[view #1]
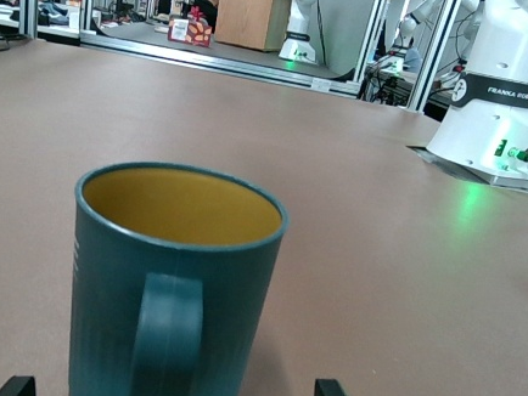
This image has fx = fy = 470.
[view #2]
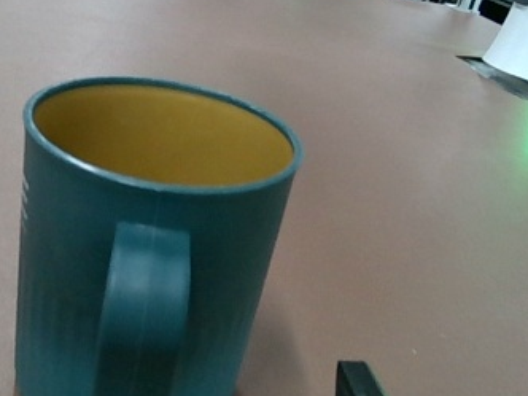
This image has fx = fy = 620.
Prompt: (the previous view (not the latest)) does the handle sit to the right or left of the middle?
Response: Left.

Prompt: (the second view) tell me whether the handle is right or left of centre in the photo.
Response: Left.

